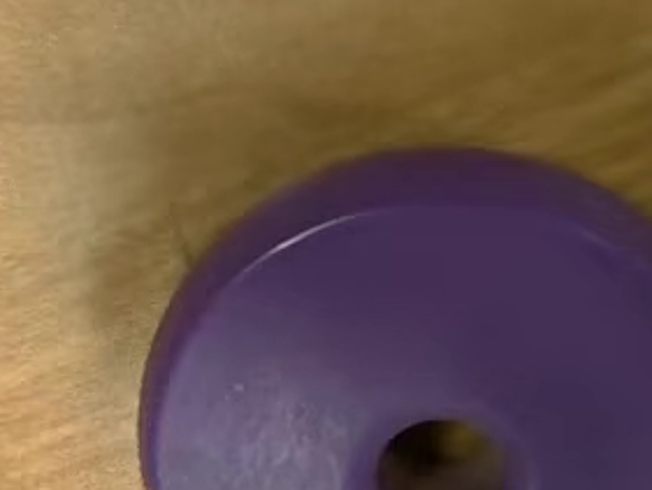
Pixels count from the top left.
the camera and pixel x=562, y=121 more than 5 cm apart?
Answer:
Yep.
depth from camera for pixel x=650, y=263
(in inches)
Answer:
4.0 in.
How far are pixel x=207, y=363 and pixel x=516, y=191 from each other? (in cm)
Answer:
4.2 cm.
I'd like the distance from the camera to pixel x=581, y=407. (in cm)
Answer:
10.6 cm.
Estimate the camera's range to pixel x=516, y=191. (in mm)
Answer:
103 mm.
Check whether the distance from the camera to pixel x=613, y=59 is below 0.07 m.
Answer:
Nope.
